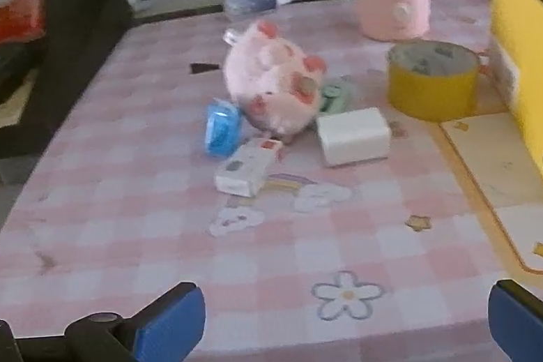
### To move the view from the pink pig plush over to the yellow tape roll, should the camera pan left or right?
right

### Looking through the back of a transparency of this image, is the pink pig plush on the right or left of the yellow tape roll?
right

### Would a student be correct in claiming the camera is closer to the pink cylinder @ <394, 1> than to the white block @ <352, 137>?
no

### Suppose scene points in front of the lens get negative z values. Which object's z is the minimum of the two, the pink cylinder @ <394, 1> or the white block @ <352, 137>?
the pink cylinder

